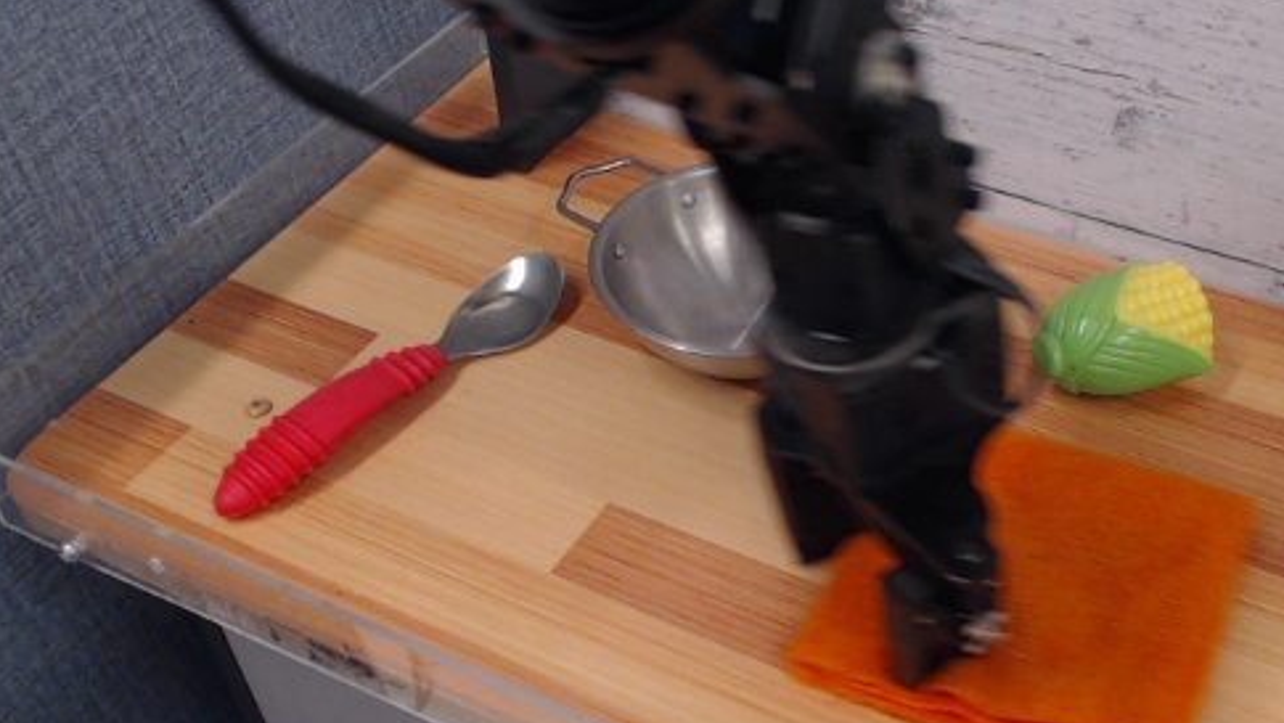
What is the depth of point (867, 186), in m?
0.341
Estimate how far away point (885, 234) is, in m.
0.344
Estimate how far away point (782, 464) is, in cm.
43.3
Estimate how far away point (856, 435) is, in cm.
37.7
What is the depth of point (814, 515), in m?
0.453
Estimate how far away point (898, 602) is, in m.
0.392
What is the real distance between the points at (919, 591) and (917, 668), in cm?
3.4
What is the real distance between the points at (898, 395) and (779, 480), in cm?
7.5
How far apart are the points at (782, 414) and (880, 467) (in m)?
0.050
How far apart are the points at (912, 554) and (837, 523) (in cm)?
6.6
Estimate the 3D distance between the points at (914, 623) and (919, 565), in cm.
1.4
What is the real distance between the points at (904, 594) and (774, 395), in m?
0.077
